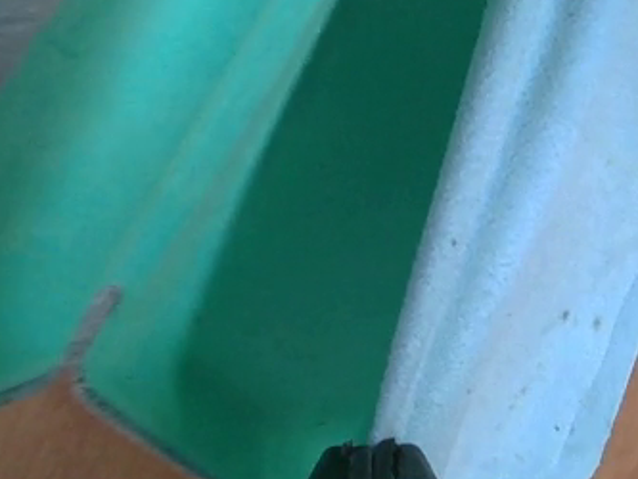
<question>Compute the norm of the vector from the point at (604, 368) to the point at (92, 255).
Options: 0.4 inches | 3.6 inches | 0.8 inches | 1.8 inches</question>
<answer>3.6 inches</answer>
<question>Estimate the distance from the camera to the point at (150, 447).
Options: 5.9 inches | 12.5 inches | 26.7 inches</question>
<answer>5.9 inches</answer>
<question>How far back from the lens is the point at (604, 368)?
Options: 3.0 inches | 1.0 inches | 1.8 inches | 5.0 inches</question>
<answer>5.0 inches</answer>
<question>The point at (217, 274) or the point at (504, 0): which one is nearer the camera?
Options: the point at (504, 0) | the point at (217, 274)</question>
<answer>the point at (504, 0)</answer>
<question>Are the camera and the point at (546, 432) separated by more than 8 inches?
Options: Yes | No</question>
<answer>No</answer>
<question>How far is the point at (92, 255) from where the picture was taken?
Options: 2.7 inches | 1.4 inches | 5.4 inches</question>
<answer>5.4 inches</answer>
